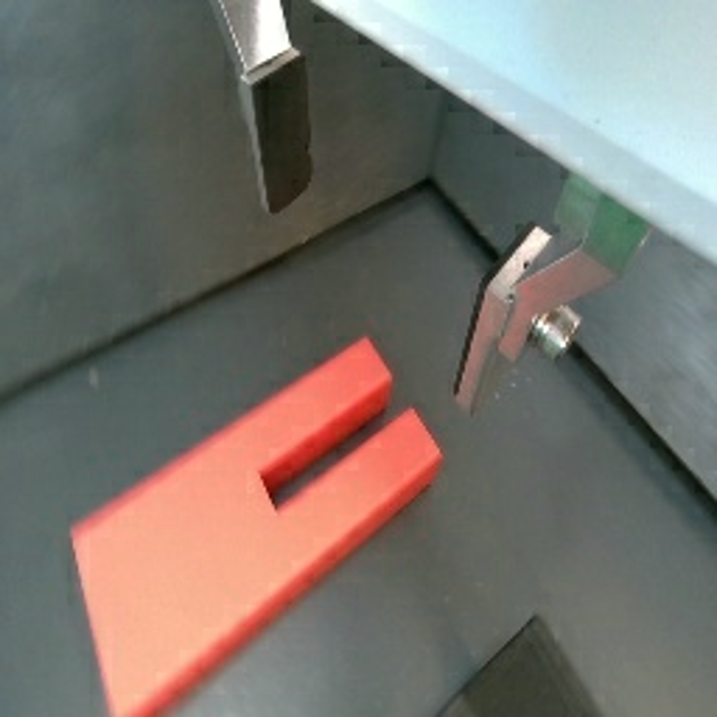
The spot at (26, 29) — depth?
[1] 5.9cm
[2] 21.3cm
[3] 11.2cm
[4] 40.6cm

[2]

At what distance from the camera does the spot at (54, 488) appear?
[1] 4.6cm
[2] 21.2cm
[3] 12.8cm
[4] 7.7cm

[2]

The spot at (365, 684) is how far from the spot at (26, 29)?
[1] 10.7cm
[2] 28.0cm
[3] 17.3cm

[2]

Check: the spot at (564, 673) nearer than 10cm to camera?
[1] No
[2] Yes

[1]

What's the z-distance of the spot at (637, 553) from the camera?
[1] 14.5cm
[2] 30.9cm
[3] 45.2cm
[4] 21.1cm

[4]

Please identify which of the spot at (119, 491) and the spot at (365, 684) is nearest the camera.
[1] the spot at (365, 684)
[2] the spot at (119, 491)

[1]

